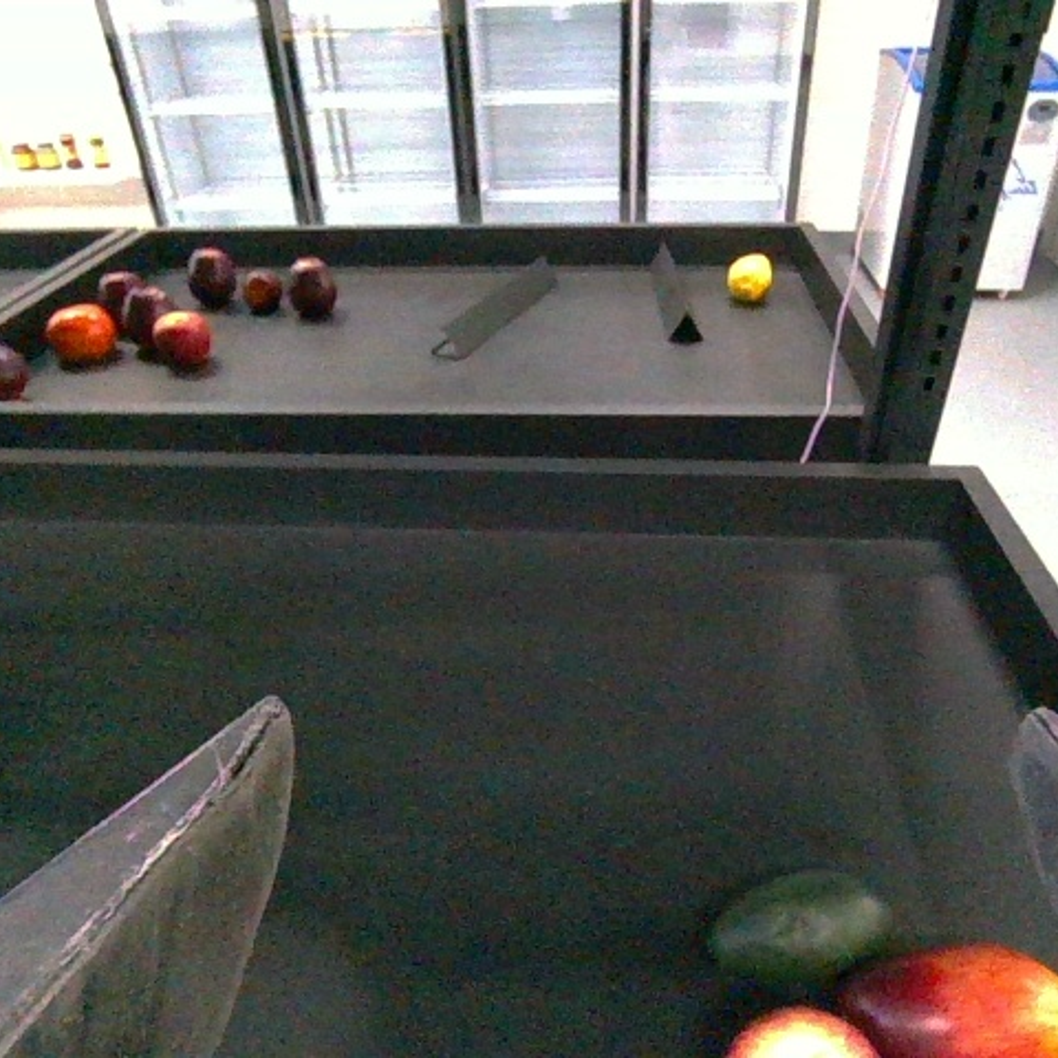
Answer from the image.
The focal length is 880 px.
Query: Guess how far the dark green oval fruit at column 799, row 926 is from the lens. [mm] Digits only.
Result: 469
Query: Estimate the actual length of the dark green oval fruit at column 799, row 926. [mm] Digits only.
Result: 94
